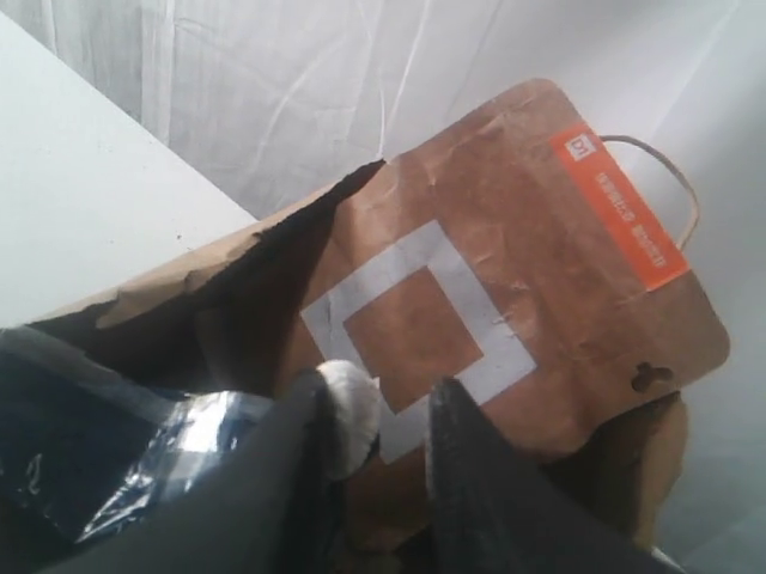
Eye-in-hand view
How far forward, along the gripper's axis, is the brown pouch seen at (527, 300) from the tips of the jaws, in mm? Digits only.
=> 91
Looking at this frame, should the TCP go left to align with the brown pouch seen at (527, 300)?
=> No
